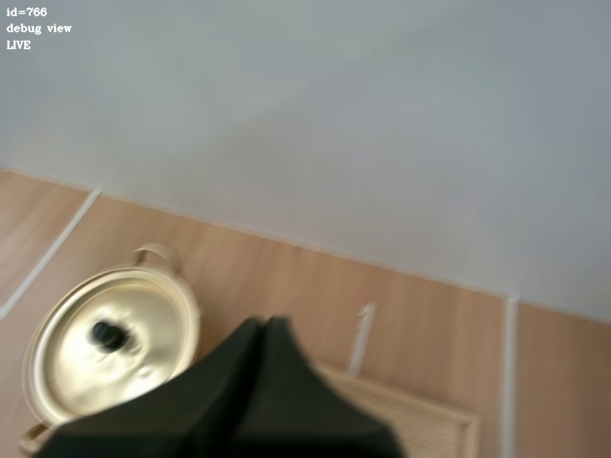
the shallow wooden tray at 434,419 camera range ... 38cm.
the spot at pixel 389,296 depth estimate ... 46cm.
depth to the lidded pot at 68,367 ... 36cm.
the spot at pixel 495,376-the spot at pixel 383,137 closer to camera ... The spot at pixel 383,137.
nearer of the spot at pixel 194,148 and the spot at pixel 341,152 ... The spot at pixel 341,152.
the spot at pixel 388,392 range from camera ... 38cm.
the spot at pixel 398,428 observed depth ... 37cm.
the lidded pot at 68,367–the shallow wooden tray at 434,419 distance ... 37cm.
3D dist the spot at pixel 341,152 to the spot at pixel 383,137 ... 4cm.
